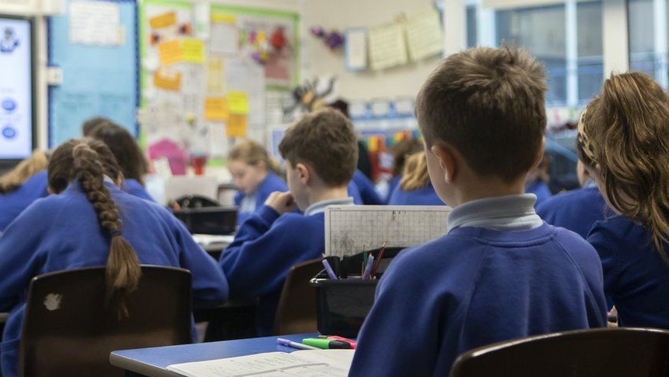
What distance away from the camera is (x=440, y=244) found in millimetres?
1216

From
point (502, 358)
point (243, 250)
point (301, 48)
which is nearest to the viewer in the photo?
point (502, 358)

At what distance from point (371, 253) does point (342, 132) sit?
1.03m

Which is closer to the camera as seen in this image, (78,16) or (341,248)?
(341,248)

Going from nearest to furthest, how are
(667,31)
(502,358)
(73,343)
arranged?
(502,358)
(73,343)
(667,31)

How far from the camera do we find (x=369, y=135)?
23.9ft

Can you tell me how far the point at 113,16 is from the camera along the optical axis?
264 inches

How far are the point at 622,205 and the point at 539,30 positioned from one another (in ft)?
16.3

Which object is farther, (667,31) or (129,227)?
(667,31)

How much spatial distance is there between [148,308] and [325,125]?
0.81 metres

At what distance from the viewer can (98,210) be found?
93.2 inches

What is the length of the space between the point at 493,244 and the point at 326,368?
47cm

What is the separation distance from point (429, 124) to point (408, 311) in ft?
0.86

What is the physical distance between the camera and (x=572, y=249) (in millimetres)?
1302

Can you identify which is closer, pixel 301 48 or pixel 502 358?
pixel 502 358

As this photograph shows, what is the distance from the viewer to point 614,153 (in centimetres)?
173

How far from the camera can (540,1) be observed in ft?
20.4

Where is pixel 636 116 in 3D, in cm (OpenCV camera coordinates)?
(57, -14, 175)

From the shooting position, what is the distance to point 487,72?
123 centimetres

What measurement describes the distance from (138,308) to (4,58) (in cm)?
447

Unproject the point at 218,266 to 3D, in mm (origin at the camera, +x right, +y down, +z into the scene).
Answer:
(-333, 226, 2668)

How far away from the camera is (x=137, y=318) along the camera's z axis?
2293mm

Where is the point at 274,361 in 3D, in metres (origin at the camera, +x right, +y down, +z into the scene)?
(-0.10, 0.30, 1.61)
